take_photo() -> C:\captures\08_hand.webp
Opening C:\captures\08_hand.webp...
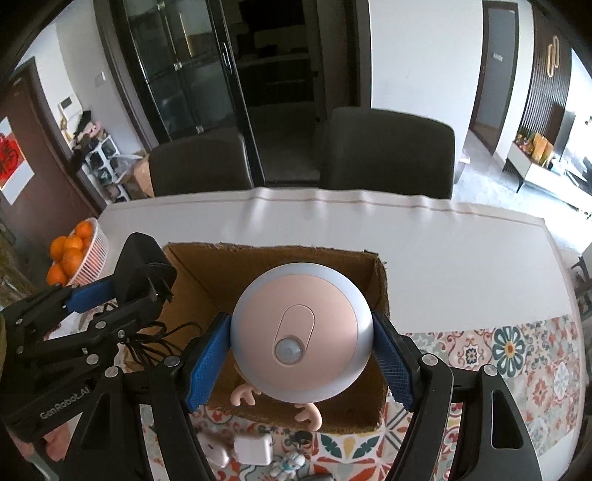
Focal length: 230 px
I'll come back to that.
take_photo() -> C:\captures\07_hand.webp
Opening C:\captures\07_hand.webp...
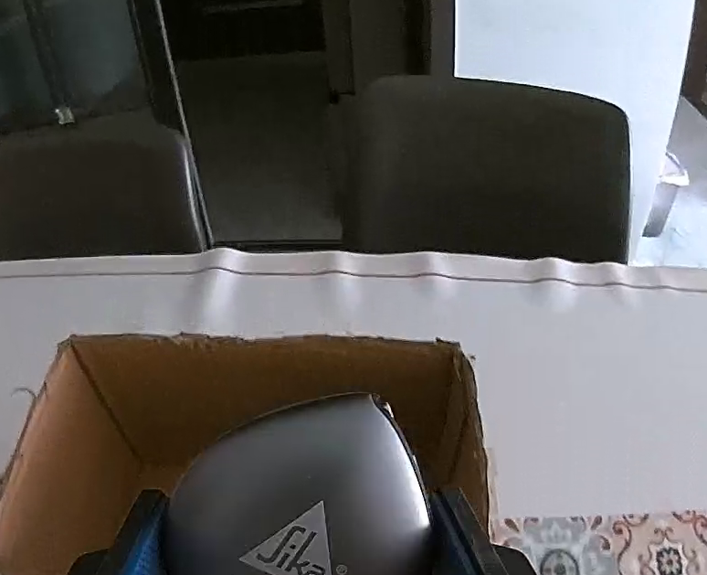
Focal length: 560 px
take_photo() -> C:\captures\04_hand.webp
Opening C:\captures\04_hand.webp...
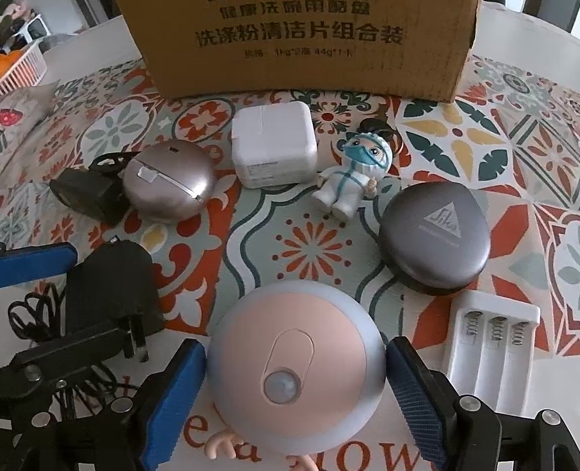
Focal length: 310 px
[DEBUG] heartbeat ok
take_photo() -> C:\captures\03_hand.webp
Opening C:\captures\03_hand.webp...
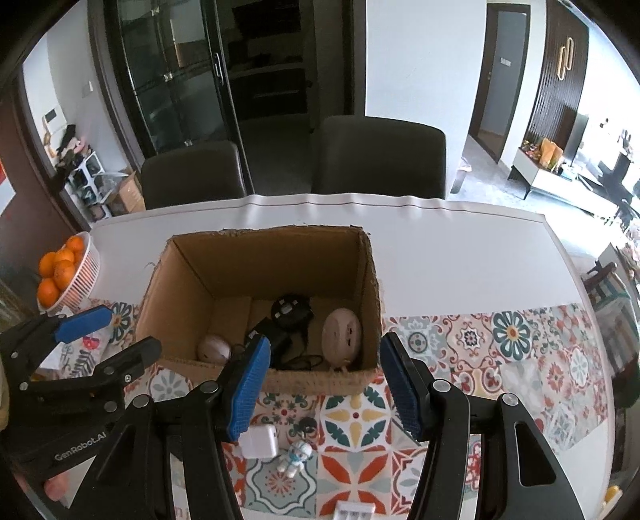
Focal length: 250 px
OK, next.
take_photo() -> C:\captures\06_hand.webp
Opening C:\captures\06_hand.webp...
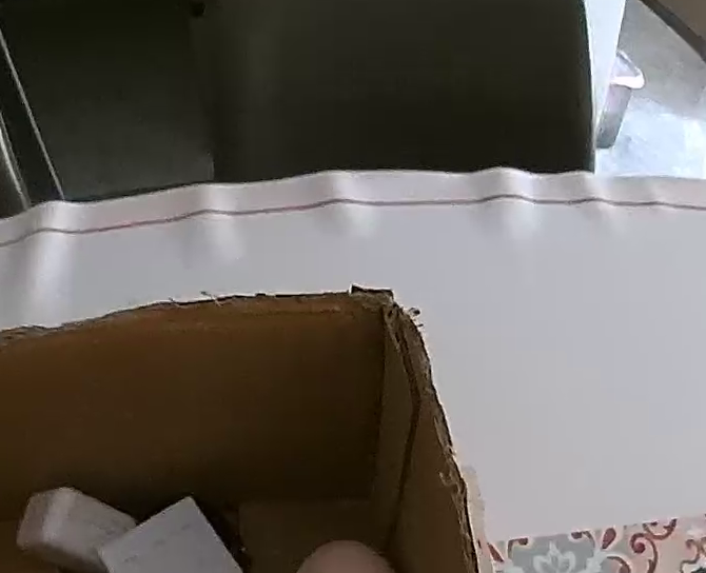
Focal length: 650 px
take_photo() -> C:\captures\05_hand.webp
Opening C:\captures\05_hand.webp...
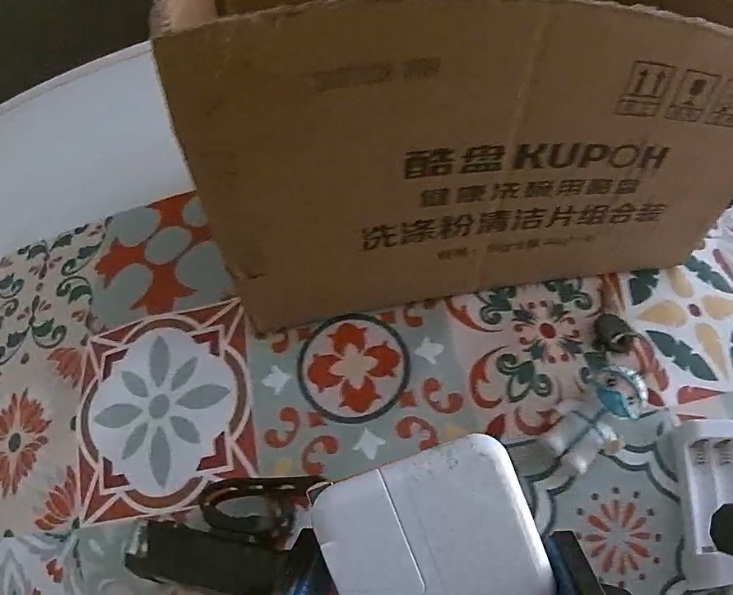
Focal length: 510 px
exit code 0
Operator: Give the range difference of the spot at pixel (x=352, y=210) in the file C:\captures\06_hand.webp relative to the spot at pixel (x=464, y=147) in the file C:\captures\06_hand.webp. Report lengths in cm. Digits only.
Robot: -17.7
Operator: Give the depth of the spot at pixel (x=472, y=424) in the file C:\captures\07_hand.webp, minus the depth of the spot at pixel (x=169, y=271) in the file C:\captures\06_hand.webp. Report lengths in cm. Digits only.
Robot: -17.5
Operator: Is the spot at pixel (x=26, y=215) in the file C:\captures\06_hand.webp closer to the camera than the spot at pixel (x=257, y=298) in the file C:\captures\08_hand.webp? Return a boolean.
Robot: false
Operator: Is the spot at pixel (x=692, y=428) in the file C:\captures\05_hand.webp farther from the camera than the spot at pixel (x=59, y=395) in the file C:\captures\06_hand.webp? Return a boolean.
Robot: false
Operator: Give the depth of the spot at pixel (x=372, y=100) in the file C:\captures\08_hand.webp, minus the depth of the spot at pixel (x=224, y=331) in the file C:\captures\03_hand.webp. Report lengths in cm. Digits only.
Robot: 58.6
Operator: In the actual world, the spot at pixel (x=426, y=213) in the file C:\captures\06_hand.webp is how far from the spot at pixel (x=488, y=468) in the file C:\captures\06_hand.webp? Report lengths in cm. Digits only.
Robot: 20.5
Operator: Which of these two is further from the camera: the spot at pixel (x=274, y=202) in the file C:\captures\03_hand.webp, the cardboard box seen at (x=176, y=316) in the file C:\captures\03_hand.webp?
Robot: spot at pixel (x=274, y=202) in the file C:\captures\03_hand.webp
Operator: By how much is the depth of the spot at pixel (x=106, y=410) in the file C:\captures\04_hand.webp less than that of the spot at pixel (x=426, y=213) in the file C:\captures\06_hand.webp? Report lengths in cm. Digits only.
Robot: 40.9
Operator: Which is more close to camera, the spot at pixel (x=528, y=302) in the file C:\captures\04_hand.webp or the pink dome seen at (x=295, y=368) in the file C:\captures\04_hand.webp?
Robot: pink dome seen at (x=295, y=368) in the file C:\captures\04_hand.webp
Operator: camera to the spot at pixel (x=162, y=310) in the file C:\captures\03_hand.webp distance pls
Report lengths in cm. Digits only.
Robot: 23.8
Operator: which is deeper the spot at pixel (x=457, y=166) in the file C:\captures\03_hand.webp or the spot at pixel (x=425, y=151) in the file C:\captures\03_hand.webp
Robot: spot at pixel (x=457, y=166) in the file C:\captures\03_hand.webp
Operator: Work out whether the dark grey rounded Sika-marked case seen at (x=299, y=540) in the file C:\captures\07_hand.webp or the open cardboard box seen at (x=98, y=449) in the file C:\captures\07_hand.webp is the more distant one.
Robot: open cardboard box
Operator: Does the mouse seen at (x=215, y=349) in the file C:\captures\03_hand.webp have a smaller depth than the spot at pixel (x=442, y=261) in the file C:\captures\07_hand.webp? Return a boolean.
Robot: true
